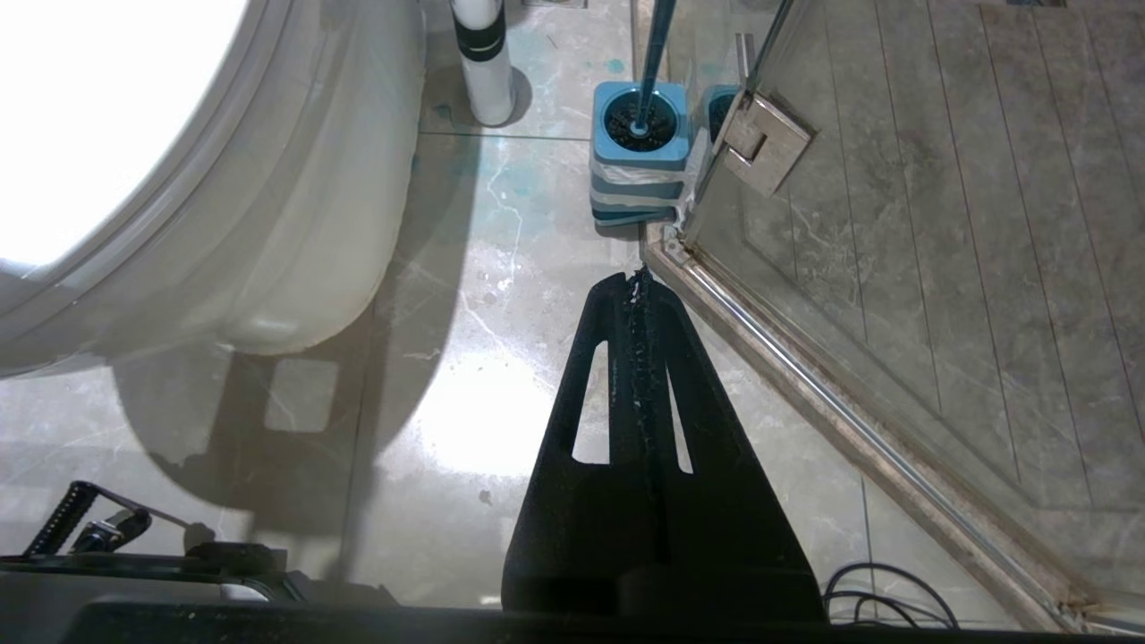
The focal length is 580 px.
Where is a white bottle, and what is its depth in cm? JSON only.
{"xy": [479, 46], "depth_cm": 64.2}
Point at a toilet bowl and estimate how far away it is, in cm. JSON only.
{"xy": [208, 119], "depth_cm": 23.9}
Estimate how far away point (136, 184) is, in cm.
22.6
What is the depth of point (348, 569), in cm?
61.5
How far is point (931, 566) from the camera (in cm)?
60.3
